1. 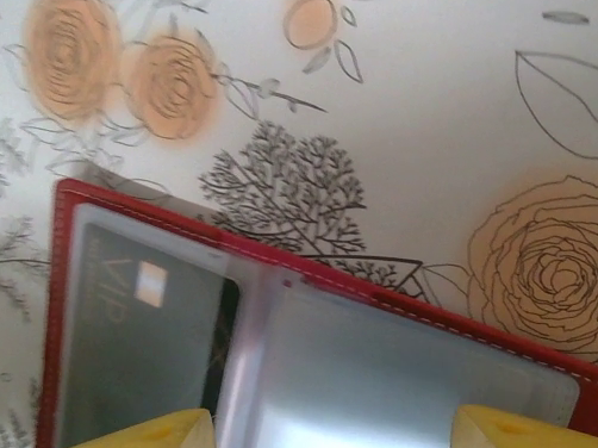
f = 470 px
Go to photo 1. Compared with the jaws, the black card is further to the left in the image.
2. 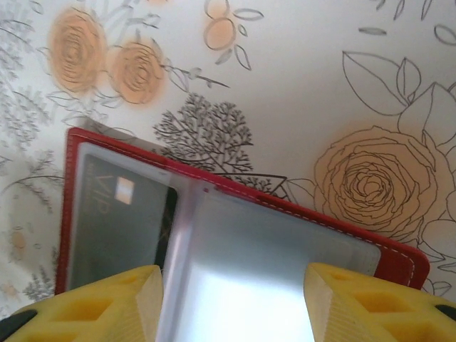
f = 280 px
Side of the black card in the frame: left.
